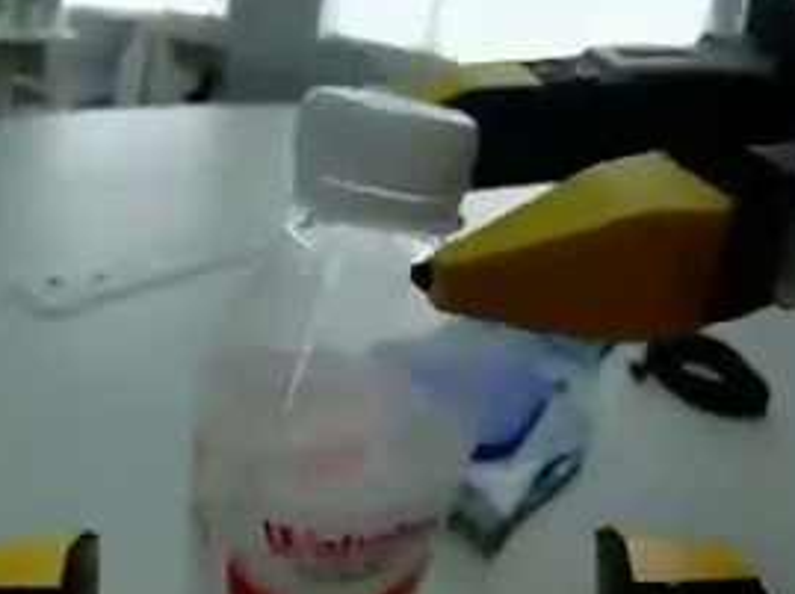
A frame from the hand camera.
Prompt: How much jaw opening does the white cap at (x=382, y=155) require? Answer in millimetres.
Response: 28

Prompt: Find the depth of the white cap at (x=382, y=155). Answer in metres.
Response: 0.094

